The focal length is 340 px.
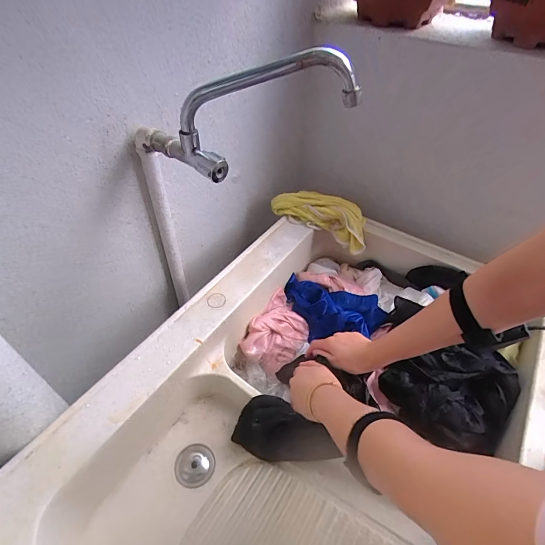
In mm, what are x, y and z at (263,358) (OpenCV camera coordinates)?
(-19, 175, 702)

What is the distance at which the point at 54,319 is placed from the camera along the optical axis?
21.85 inches

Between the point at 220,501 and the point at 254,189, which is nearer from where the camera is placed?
the point at 220,501

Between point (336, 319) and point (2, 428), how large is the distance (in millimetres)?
540

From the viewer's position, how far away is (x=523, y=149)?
60.9cm

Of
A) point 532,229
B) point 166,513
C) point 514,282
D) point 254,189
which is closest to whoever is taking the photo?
point 514,282

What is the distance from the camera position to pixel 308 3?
0.702 meters

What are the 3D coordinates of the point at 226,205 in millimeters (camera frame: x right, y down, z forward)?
(-104, -153, 785)

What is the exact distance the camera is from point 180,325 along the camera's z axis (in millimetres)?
601

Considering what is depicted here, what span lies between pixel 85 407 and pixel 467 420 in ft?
1.886

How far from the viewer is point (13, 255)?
0.459m

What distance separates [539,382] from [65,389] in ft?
2.702

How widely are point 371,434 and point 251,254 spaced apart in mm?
466

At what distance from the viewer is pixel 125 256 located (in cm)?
61.1

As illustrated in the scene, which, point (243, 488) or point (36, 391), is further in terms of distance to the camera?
point (243, 488)

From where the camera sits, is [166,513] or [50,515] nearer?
[50,515]

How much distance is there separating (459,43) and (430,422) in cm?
65.7

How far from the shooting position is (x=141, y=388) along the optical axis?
521mm

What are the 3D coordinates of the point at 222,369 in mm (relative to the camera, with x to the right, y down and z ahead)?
(-89, 174, 615)

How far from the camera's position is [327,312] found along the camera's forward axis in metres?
0.718

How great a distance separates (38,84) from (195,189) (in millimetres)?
318

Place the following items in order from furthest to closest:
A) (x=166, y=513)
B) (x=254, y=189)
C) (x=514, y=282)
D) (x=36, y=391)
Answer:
(x=254, y=189) → (x=166, y=513) → (x=36, y=391) → (x=514, y=282)

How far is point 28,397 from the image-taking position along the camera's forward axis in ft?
1.445
